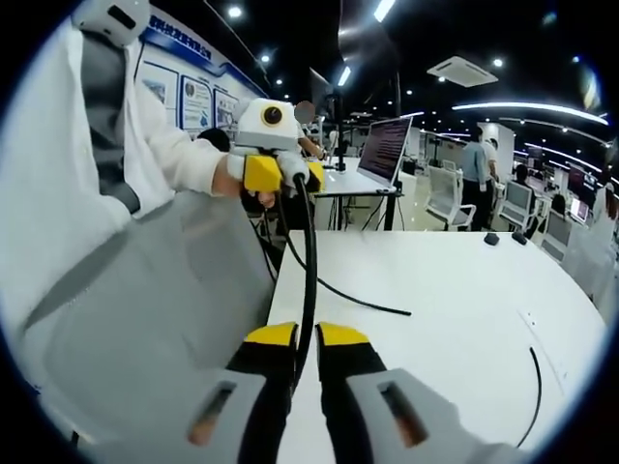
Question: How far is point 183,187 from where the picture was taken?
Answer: 28.5 centimeters

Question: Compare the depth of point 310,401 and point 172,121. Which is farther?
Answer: point 172,121

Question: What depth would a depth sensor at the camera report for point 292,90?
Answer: 416.5 centimeters

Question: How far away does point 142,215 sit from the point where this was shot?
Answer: 18.7 centimeters

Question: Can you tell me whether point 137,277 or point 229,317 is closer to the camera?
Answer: point 137,277

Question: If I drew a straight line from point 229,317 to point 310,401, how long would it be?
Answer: 17.5 centimeters

